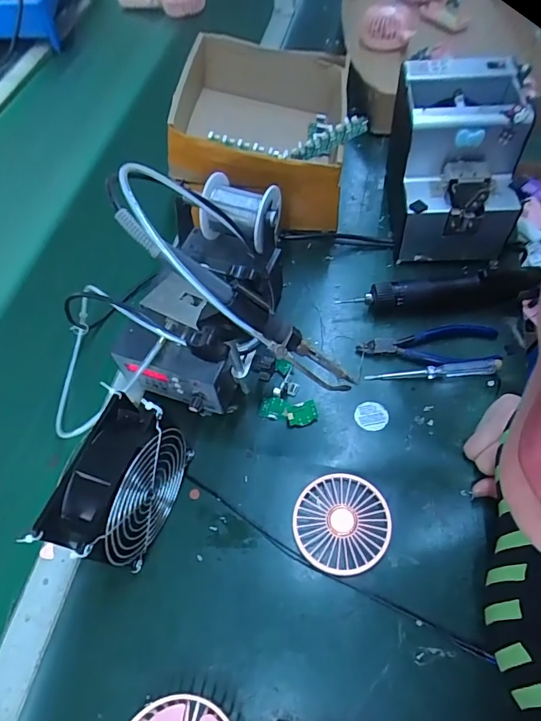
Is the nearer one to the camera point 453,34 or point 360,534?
point 360,534

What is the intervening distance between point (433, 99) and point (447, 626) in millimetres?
559

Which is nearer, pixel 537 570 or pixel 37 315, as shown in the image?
pixel 537 570

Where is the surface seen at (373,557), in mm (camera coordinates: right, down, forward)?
(90, 172, 373)

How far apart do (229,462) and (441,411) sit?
225 mm

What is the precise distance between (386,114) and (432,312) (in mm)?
344

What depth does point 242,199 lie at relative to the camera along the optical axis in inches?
17.65

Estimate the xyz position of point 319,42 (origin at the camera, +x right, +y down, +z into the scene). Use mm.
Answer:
(130, -819, 1195)

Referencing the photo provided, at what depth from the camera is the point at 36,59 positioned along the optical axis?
0.906 meters

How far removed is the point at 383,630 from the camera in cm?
35.1

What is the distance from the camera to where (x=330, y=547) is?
15.00 inches

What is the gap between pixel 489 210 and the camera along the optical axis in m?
0.489

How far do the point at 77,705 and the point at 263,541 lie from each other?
189 mm

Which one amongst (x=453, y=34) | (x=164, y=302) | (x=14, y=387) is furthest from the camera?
(x=453, y=34)

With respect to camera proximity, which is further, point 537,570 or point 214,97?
point 214,97

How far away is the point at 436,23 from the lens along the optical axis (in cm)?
84.7

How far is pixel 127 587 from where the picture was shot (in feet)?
1.251

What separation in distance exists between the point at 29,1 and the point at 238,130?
44.4 cm

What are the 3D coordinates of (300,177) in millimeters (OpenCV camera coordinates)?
(36, -211, 528)

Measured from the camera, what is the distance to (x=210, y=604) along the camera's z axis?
1.223 ft

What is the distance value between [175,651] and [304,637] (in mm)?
107

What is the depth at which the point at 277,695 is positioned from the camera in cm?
33.6

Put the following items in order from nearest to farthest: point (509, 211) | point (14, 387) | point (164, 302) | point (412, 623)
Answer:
point (412, 623) < point (164, 302) < point (509, 211) < point (14, 387)
